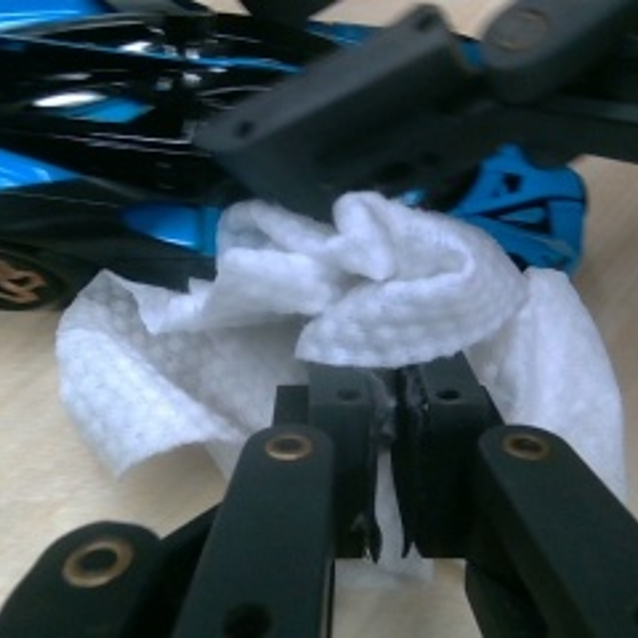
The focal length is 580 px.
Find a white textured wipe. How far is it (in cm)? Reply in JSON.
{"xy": [392, 288], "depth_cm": 7.7}
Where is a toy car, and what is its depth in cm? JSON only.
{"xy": [3, 158], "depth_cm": 9.1}
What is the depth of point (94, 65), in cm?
9.8
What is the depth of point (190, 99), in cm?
9.9
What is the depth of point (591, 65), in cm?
6.3
